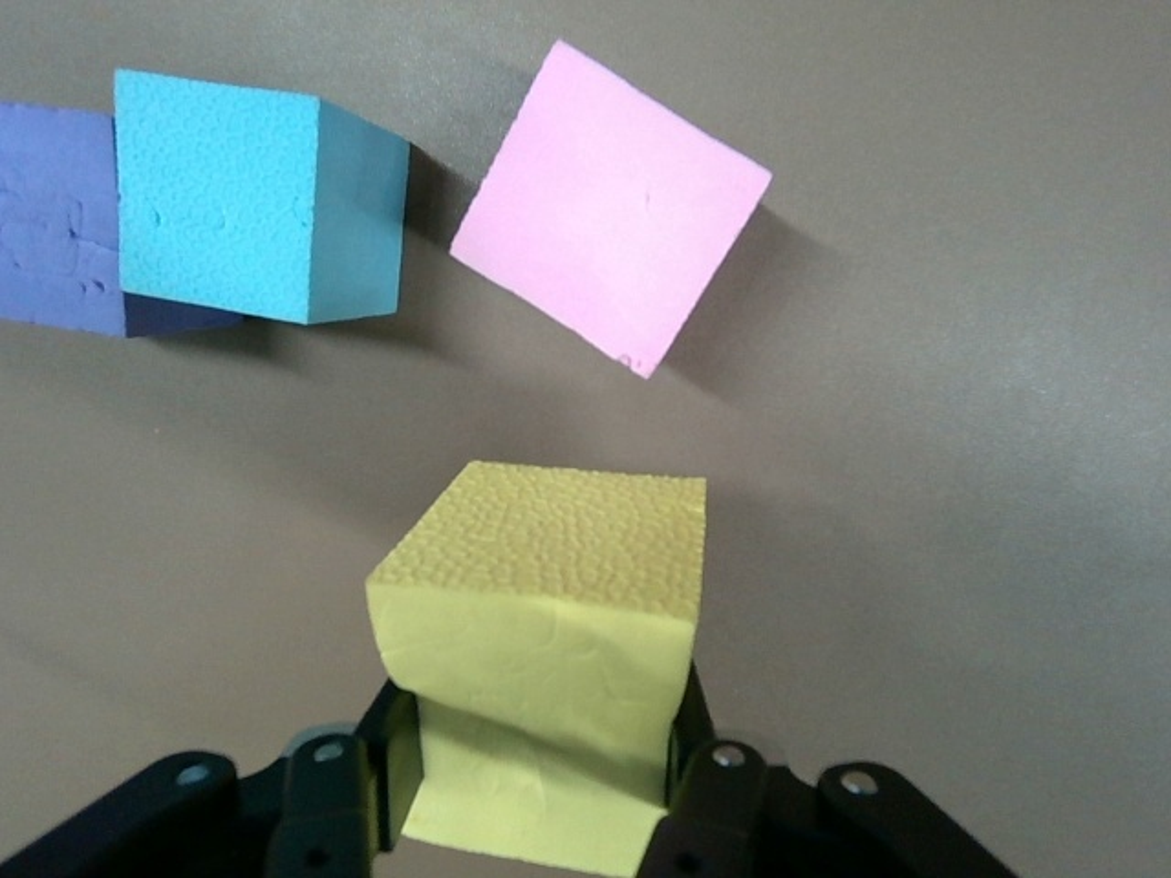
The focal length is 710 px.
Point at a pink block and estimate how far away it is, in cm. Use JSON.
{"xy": [608, 211], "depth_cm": 18.1}
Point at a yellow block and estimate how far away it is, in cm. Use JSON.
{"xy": [535, 608], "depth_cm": 12.3}
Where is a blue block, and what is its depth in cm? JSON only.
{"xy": [262, 196], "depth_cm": 19.0}
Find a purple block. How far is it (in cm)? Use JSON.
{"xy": [59, 187], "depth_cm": 20.0}
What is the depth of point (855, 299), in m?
0.234
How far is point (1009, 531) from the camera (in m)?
0.245
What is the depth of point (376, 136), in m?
0.216
